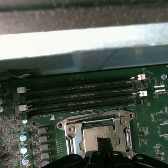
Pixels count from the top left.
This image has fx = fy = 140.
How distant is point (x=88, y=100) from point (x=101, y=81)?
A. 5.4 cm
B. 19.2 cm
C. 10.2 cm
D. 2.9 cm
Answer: D
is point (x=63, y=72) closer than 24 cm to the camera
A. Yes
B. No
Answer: A
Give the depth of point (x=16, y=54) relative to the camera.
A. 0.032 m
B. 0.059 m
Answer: A
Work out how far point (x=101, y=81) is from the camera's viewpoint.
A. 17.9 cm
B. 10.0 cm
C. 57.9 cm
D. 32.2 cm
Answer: A
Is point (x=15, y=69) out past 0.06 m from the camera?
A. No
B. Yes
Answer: B
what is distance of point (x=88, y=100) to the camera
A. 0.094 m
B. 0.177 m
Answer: B
